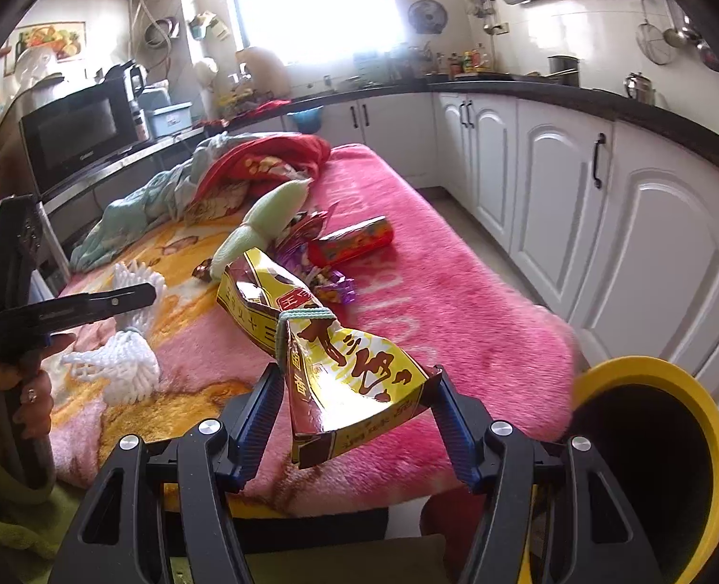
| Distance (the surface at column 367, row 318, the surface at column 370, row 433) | 138 millimeters. |
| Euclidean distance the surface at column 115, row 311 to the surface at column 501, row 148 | 1112 millimeters. |
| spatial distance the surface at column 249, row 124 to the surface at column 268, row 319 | 1638 millimeters. |
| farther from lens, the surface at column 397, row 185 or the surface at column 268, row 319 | The surface at column 397, row 185. |
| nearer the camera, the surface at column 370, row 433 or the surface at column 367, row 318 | The surface at column 370, row 433. |
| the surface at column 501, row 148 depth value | 856 millimeters. |
